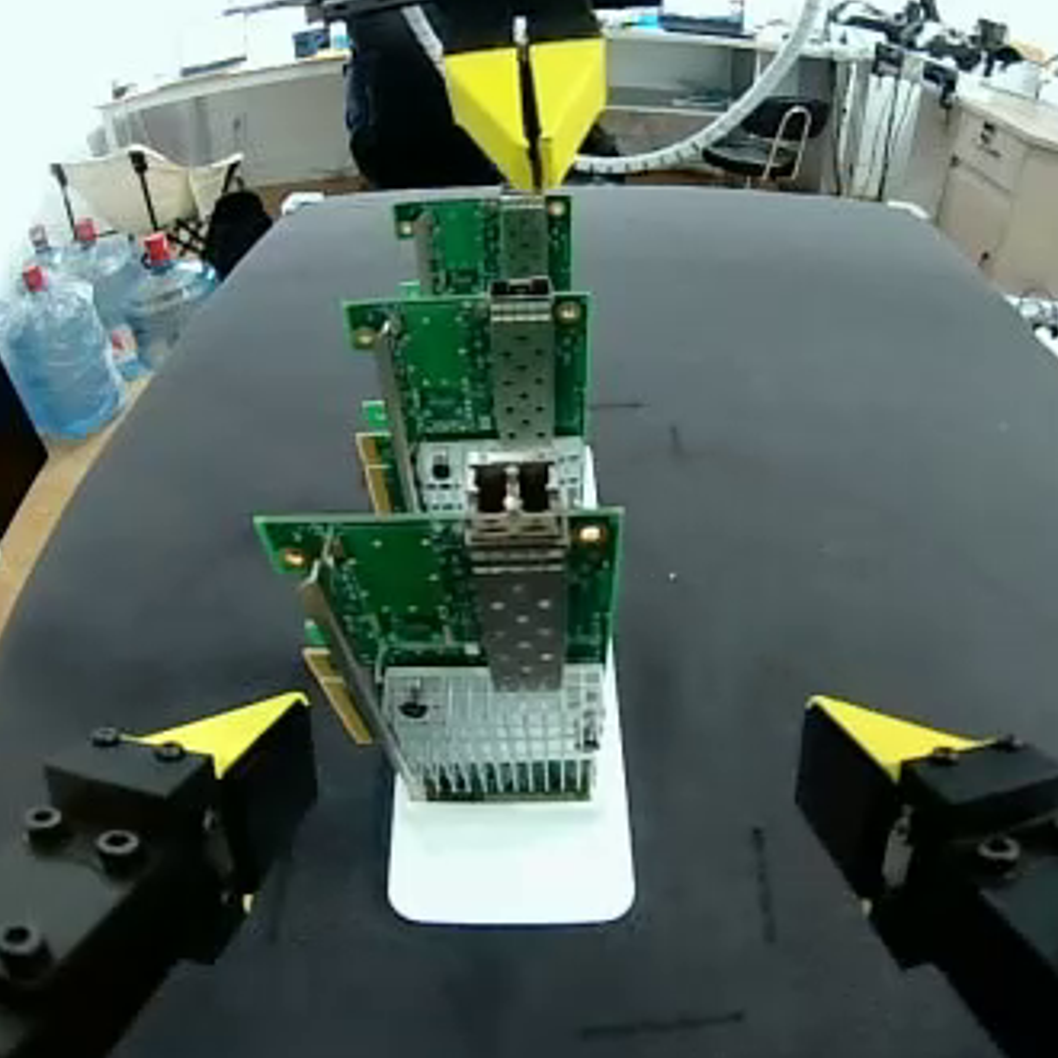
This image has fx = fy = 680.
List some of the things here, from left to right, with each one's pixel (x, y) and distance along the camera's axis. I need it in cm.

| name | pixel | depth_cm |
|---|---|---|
| gray desk | [286, 120] | 264.1 |
| green circuit board | [402, 588] | 12.5 |
| green circuit board | [444, 347] | 17.8 |
| green circuit board | [463, 245] | 23.4 |
| white plastic stand | [504, 864] | 19.3 |

